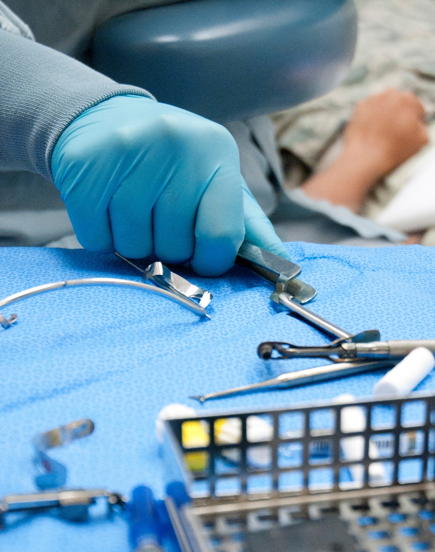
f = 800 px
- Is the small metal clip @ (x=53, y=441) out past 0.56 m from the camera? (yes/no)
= No
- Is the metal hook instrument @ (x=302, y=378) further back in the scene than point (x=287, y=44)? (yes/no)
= No
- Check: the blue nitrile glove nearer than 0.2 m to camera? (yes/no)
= No
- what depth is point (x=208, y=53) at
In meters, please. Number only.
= 0.664
